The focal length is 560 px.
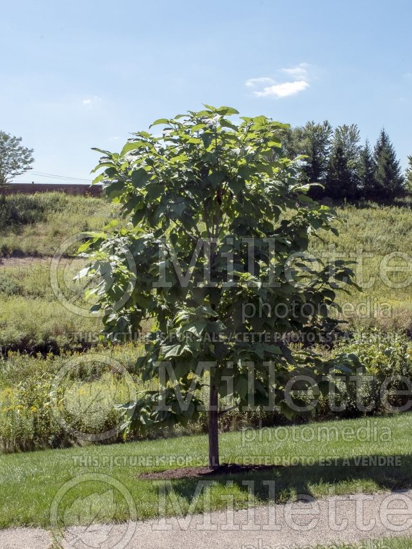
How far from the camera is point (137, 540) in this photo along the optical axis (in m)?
4.32

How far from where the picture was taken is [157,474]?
244 inches

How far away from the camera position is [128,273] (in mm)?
5009

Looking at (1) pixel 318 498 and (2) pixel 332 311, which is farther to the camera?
(2) pixel 332 311

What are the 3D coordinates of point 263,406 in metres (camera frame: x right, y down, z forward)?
(0.57, 1.31, 5.51)

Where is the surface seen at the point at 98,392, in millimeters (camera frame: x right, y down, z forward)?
(-1918, 2113, 9967)

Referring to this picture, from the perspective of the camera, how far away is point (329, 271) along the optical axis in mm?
5634

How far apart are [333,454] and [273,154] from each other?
3.78 meters

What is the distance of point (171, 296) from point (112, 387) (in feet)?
18.9

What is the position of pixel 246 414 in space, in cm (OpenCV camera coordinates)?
(74, 255, 1013)

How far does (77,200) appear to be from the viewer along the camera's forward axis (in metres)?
35.8

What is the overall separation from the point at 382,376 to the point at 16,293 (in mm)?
13702

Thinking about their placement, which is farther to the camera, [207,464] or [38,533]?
[207,464]

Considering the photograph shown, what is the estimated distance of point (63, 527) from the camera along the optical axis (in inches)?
181

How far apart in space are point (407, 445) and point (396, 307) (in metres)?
12.3

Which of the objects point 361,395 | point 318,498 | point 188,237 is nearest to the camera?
point 318,498

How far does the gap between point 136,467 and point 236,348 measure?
7.76ft

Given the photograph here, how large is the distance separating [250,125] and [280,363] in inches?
95.8

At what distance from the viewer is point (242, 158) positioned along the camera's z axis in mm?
5345

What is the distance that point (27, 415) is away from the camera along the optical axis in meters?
8.65

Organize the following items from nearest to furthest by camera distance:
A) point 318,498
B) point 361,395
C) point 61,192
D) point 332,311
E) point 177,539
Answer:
point 177,539 < point 318,498 < point 332,311 < point 361,395 < point 61,192

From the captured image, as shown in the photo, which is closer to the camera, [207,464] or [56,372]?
[207,464]

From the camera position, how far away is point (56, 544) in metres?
4.27
